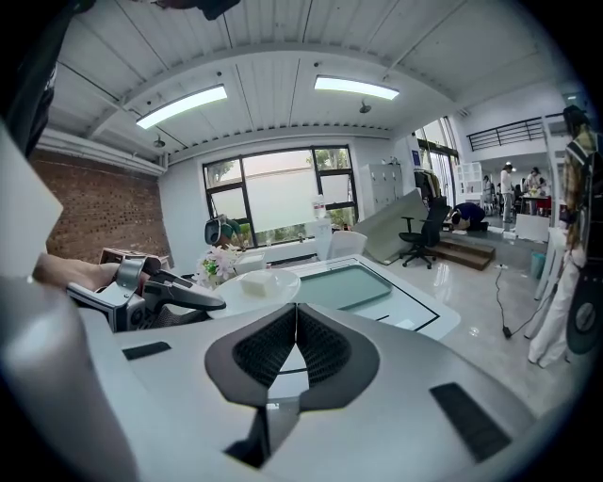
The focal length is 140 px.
farther one between the surface at (413, 259) and the surface at (405, 296): surface at (413, 259)
the surface at (309, 142) camera range (centimetres): 296
the surface at (193, 182) depth (from camera) (centimetres): 265
lens-to-surface at (169, 248) distance (centimetres): 273
more distant of the surface at (205, 219) / the surface at (334, 196): surface at (334, 196)
the surface at (169, 248) to the surface at (413, 259) dist (centimetres): 528
